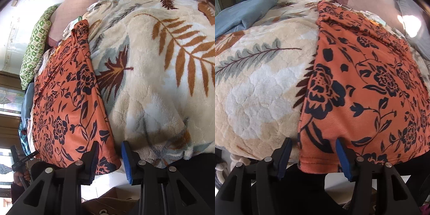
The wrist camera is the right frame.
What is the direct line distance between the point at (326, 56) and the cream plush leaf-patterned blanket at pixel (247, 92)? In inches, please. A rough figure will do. Approx. 5in.
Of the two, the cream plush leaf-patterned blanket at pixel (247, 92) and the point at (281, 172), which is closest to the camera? The point at (281, 172).
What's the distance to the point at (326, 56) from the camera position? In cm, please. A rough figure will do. Approx. 14cm.
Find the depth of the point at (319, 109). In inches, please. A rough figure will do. Approx. 5in.
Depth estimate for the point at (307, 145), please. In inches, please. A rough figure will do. Approx. 4in.
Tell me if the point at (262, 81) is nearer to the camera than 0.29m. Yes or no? Yes.
